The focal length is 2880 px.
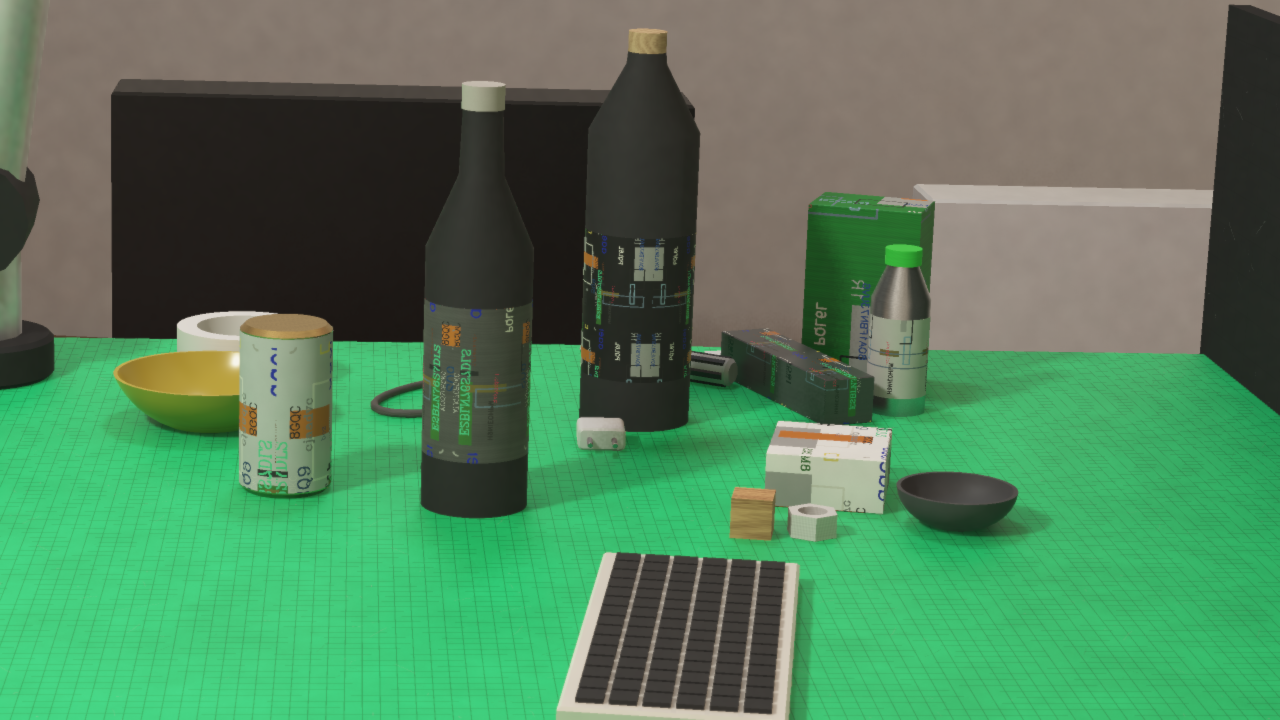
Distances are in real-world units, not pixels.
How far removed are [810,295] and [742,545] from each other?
0.485m

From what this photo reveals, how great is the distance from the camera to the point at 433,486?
2.028m

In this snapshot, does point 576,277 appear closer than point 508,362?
No

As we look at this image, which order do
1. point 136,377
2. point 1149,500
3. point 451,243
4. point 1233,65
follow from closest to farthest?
1. point 451,243
2. point 1149,500
3. point 136,377
4. point 1233,65

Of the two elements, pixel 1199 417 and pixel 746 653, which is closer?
pixel 746 653

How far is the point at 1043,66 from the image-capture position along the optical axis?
5.110 metres

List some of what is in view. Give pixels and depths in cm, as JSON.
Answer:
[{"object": "bowl", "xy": [185, 378], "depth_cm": 230.0}, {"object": "box", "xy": [800, 377], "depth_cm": 233.8}]

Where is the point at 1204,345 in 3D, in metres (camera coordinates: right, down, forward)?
(0.512, -0.013, 2.614)

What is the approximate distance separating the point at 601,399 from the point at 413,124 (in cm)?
146.1

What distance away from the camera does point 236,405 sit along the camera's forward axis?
218.5 cm

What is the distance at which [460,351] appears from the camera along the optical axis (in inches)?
78.55

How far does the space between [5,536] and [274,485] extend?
0.201m

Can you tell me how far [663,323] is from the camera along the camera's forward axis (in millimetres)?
2255

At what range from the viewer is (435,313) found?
2001 millimetres

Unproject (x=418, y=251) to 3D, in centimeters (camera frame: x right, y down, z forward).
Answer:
(-28.5, -14.0, 371.1)

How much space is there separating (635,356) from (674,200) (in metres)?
0.126

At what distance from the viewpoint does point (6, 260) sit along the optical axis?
2.305m

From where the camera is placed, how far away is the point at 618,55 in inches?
202.60
